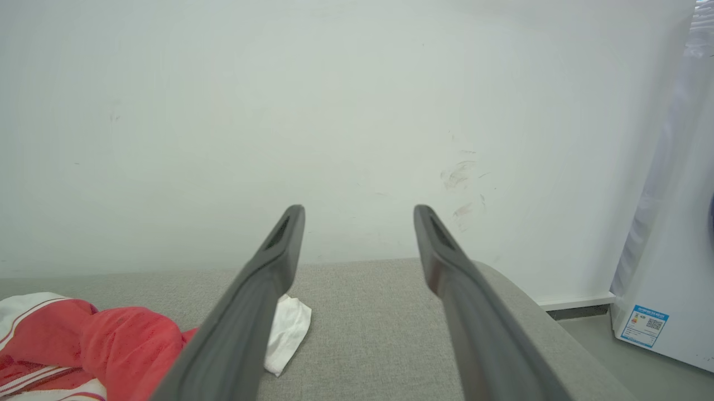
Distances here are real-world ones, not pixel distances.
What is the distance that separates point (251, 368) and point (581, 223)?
0.899 metres

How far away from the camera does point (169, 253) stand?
62.2cm

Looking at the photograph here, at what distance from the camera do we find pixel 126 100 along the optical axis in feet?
1.718

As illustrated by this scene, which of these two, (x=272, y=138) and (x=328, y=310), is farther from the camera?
(x=272, y=138)

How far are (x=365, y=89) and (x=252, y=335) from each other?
56.0 cm

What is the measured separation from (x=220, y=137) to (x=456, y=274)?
0.595m

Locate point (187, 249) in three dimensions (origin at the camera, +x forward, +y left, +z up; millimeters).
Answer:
(624, 390, -121)

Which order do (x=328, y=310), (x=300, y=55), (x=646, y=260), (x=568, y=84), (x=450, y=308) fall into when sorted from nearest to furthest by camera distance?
(x=450, y=308)
(x=328, y=310)
(x=300, y=55)
(x=568, y=84)
(x=646, y=260)

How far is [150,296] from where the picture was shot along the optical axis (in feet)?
1.224

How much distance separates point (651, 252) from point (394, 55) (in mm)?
793

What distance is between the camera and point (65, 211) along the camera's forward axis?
1.882 feet

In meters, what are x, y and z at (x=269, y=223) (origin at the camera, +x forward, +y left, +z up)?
(0.621, 0.196, -0.058)

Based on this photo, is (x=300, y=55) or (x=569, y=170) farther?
(x=569, y=170)

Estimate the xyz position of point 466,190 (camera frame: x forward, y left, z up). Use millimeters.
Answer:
(645, -265, 17)

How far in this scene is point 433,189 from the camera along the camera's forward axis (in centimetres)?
63.7

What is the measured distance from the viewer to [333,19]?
0.517m

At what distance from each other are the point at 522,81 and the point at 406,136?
0.279 m

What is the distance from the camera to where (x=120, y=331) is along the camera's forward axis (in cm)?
24.0

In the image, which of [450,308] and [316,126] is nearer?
[450,308]

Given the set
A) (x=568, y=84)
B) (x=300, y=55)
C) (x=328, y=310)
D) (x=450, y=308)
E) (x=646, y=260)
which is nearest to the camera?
(x=450, y=308)

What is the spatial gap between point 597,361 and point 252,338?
1.325ft

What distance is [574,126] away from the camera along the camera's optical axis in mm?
620

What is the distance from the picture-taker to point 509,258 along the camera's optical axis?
71.2 cm
